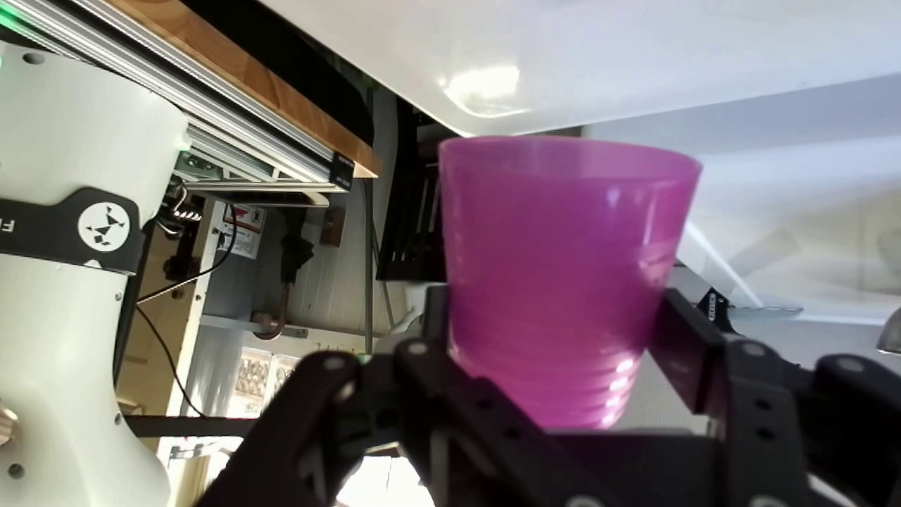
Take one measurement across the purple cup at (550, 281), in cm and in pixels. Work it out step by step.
Real span ≈ 6.0 cm
Edge pixels: (446, 269), (661, 295)
Apparent span = √((661 − 446)² + (295 − 269)²) = 217 px
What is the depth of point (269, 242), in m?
2.005
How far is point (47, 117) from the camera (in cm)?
36.4
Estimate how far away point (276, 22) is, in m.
0.504
